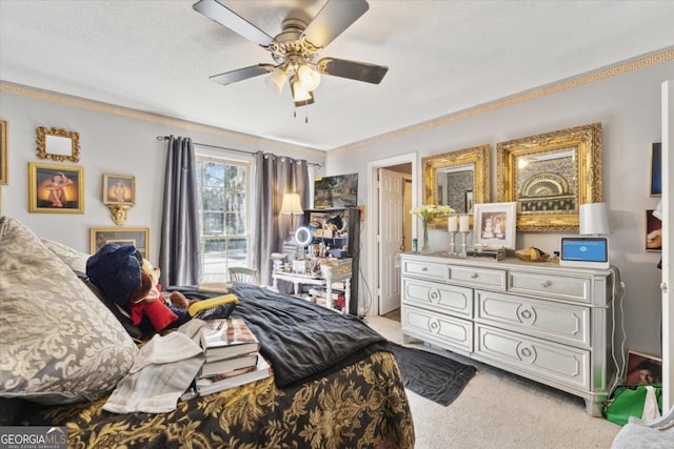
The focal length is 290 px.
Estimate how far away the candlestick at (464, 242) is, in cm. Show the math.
Endpoints: (464, 231), (463, 256)
Physical size ≈ 24.8 cm
Size in pixels = √((464 − 463)² + (256 − 231)²) = 25 px
Distance = focal length × physical size / size in pixels = 290 × 24.8 / 25 = 287.7 cm
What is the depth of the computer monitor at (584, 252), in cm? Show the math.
Endpoints: (559, 251), (608, 253)
Physical size ≈ 34.2 cm
Size in pixels = √((608 − 559)² + (253 − 251)²) = 49 px
Distance = focal length × physical size / size in pixels = 290 × 34.2 / 49 = 202.4 cm
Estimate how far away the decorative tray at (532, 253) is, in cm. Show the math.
Endpoints: (515, 254), (549, 254)
Physical size ≈ 27.8 cm
Size in pixels = 549 − 515 = 34 px
Distance = focal length × physical size / size in pixels = 290 × 27.8 / 34 = 237.1 cm
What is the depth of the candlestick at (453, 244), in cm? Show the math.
Endpoints: (452, 231), (452, 253)
Physical size ≈ 23.7 cm
Size in pixels = 253 − 231 = 22 px
Distance = focal length × physical size / size in pixels = 290 × 23.7 / 22 = 312.4 cm
